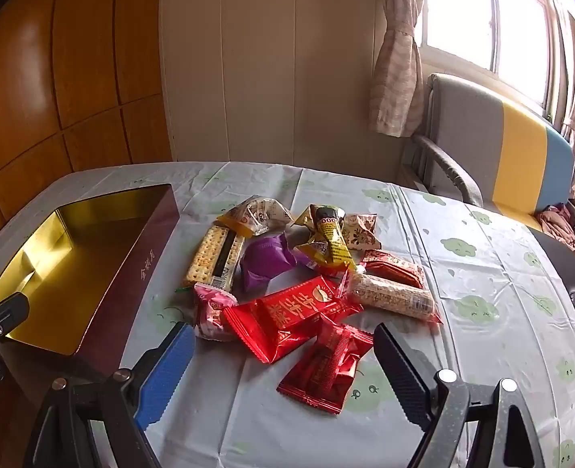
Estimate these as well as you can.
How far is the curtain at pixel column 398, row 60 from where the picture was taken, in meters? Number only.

0.767

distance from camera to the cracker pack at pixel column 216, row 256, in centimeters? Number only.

25.7

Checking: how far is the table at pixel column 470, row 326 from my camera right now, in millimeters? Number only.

203

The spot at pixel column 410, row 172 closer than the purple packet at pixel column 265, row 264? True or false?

false

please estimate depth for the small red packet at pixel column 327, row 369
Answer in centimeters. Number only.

16.1

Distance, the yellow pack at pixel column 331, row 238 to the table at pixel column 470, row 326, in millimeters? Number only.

190

